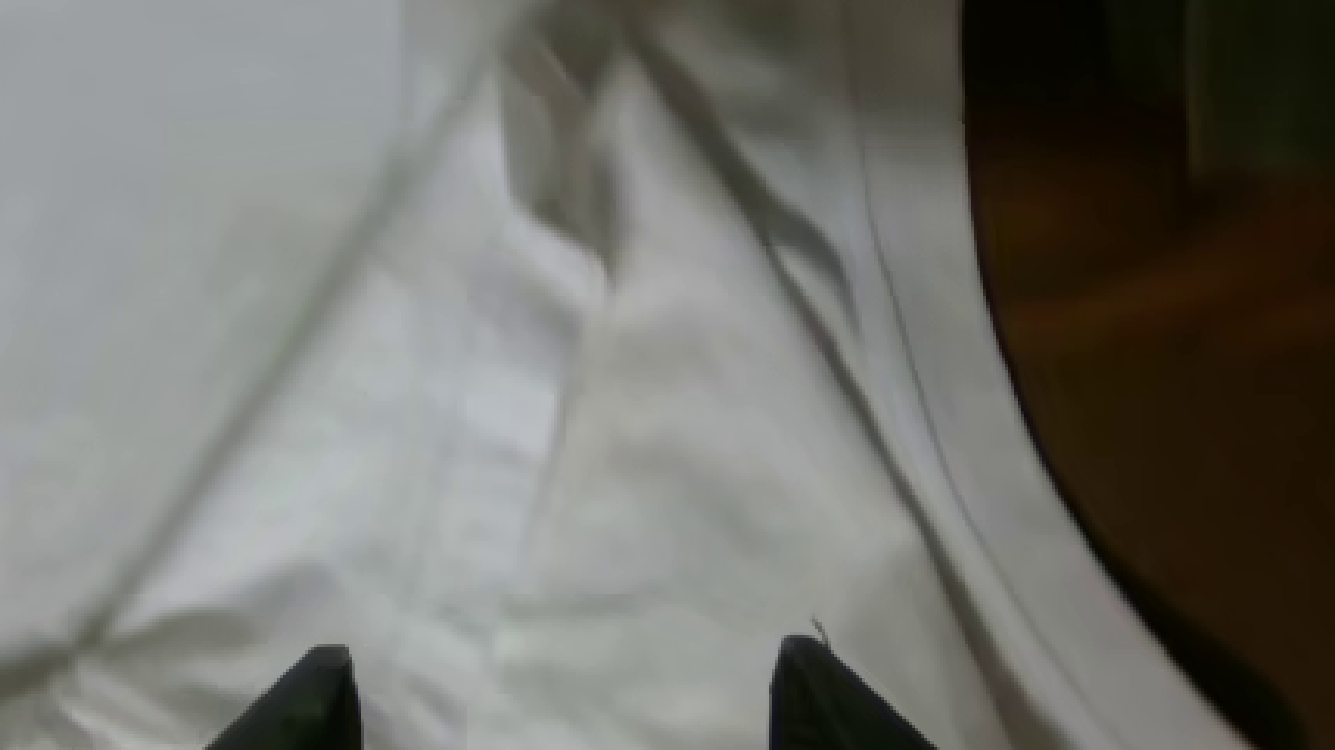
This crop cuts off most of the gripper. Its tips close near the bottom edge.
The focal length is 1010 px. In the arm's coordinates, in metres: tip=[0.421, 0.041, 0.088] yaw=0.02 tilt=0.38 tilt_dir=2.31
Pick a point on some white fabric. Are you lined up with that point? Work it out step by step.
White fabric: pixel (272, 238)
Where the gripper would land: (694, 469)
Offset right in the picture ≈ -0.086 m
Offset up in the picture ≈ 0.041 m
Picture right, in the arm's axes = (cos(yaw), sin(yaw)) = (cos(0.02), sin(0.02)) = (1.000, 0.020)
Picture up, in the arm's axes = (-sin(yaw), cos(yaw)) = (-0.020, 1.000)
Move = offset right × picture right + offset up × picture up = -0.086 × (1.000, 0.020) + 0.041 × (-0.020, 1.000) = (-0.087, 0.039) m
New position = tip + move = (0.421, 0.041) + (-0.087, 0.039) = (0.334, 0.080) m
Length of the move = √((-0.087)² + 0.039²) = 0.095 m
Lined up (within 0.02 m)? 0.095 ≥ 0.02, so no
